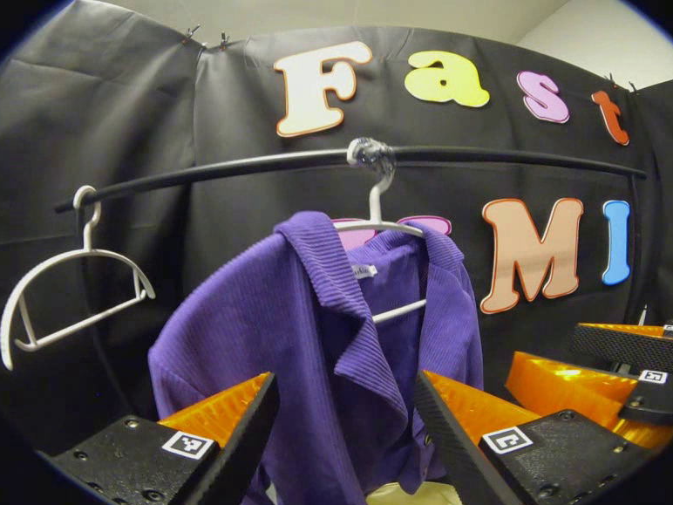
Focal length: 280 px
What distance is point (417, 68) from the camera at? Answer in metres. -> 0.544
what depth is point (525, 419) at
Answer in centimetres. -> 6.8
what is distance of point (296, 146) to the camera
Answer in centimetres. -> 59.4
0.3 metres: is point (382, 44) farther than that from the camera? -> Yep
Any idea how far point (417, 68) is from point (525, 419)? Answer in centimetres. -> 78.2
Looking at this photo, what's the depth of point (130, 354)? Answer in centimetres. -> 41.8
